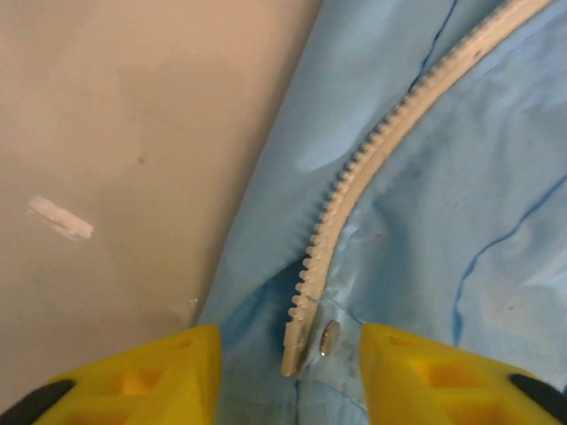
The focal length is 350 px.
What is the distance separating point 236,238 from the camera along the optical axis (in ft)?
0.324

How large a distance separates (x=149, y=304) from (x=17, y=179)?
0.047 m

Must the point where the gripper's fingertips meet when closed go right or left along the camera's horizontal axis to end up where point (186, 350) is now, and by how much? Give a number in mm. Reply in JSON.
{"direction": "left", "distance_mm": 23}

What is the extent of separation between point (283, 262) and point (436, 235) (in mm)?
49

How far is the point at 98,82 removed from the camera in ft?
0.275

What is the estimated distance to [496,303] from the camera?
4.78 inches

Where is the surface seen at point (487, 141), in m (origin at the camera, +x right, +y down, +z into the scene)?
(0.063, -0.022, 0.107)

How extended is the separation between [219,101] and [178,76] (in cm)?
1.2

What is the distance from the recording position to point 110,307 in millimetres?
99

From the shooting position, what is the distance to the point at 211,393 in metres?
0.082

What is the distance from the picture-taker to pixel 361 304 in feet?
0.359

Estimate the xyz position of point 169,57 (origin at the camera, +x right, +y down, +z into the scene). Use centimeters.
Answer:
(-2.8, -3.9, 8.6)

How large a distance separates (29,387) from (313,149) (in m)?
0.106

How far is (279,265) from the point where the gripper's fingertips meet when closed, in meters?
0.021

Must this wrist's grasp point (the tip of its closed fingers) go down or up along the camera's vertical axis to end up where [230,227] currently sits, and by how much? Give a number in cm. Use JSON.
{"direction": "up", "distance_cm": 3.0}

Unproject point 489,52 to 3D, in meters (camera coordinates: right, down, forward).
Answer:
(0.059, -0.046, 0.099)

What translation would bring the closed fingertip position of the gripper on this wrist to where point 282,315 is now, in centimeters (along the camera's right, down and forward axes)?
(-0.2, -0.4, 1.0)

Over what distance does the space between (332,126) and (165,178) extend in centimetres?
4.7

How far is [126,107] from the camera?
8.7 centimetres

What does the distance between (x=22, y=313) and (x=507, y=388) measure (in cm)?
11.5

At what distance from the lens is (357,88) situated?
9.3 centimetres

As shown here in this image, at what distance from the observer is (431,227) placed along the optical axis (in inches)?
4.20
